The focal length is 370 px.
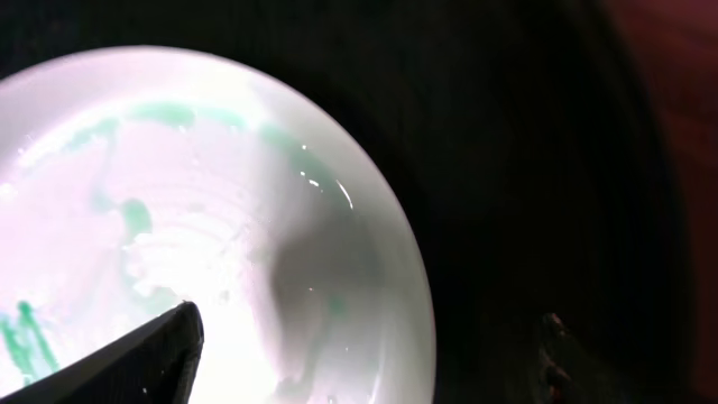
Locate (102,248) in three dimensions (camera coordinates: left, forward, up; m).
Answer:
(0.092, 0.131, -0.017)

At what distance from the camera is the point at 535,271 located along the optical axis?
133 mm

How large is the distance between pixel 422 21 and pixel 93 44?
0.126m

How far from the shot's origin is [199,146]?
0.430ft

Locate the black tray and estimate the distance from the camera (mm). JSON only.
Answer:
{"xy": [539, 168], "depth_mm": 134}

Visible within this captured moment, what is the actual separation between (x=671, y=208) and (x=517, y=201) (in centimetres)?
5.8

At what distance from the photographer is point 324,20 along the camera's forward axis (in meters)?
0.138

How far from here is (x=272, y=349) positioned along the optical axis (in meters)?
0.128

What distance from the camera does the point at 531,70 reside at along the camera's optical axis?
136 mm

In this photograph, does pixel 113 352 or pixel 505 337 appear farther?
pixel 505 337

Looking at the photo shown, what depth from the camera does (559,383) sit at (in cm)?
8.3

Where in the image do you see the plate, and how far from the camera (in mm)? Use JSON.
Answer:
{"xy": [224, 168], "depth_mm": 130}

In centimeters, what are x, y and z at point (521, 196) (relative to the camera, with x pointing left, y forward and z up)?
(-6.1, 13.4, 0.1)

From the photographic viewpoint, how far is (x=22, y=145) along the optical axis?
0.132 m

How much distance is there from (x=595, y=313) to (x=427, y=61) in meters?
0.112

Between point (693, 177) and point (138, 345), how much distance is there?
0.187 meters

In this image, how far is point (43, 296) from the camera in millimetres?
130
